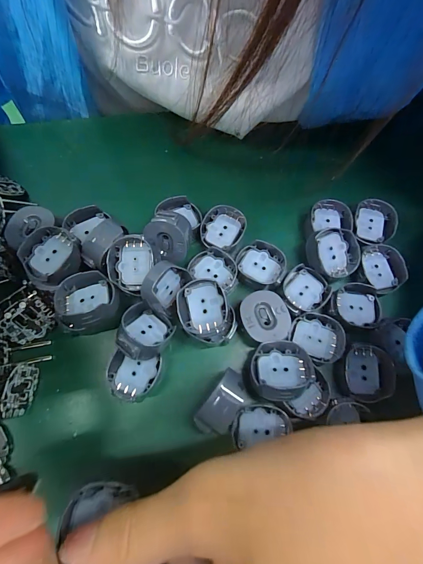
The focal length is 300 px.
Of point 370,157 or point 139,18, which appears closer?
point 139,18

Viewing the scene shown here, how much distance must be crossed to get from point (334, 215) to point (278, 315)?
7.6cm

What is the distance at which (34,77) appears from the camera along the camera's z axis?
19.8 centimetres

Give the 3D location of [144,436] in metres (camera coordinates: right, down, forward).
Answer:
(-0.033, 0.077, 0.152)

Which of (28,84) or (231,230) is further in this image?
(28,84)

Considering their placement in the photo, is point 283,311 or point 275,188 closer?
point 283,311

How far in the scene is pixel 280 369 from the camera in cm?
14.5

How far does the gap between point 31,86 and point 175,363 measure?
8.19 inches

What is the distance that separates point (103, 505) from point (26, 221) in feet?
0.48

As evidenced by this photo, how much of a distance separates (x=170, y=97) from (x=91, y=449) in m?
0.20

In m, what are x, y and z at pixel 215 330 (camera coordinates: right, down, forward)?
(0.002, 0.024, 0.151)

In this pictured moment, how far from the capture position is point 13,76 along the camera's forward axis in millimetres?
202

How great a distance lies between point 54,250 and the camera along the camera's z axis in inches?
6.21

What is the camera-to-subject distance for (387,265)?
175 mm

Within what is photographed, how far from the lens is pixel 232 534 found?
0.229 feet

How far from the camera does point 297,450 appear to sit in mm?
77

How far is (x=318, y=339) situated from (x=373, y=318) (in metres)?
0.03

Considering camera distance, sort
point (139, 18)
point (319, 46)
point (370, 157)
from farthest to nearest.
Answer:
point (370, 157), point (139, 18), point (319, 46)

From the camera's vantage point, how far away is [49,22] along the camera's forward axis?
155mm

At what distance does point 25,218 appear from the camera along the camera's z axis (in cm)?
17.1

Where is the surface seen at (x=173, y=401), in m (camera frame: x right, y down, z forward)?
(-0.020, 0.063, 0.159)

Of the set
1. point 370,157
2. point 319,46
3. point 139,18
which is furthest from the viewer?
point 370,157

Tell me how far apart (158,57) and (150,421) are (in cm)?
19.7
